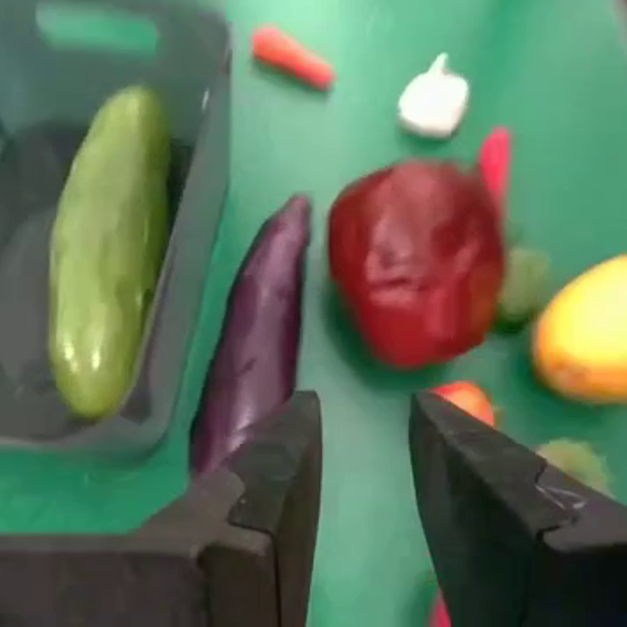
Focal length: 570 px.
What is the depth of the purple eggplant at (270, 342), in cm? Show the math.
True size ≈ 3.2 cm
Edge pixels: (223, 329), (297, 350)
Size in pixels = √((297 - 223)² + (350 - 329)²) = 77 px
Distance = focal length · true size / size in pixels = 570 · 3.2 / 77 = 23.7 cm
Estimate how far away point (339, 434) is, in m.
0.252
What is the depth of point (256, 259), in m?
0.252
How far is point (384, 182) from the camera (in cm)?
22.6
